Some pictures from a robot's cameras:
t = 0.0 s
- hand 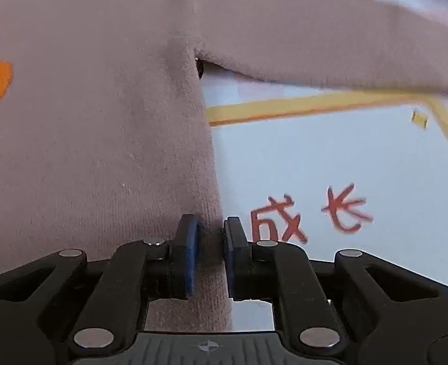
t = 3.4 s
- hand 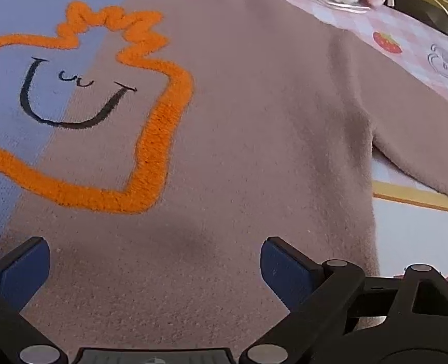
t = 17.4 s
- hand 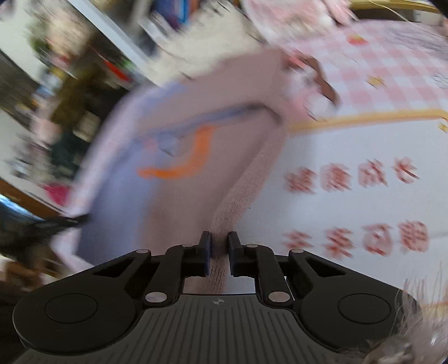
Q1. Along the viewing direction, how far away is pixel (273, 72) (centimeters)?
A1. ~28.9 cm

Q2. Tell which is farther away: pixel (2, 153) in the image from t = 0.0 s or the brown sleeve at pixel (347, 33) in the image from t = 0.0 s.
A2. the brown sleeve at pixel (347, 33) in the image from t = 0.0 s

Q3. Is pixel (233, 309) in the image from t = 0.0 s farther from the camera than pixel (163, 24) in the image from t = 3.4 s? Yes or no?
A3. no

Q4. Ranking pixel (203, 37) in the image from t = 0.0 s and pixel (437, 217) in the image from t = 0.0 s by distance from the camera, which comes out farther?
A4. pixel (203, 37) in the image from t = 0.0 s

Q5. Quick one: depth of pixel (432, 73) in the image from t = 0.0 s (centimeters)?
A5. ~24.8 cm

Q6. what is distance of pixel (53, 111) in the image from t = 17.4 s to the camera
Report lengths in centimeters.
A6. ~61.8 cm

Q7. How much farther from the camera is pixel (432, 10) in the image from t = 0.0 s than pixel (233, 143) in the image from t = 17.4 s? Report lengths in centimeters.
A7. 4.5 cm

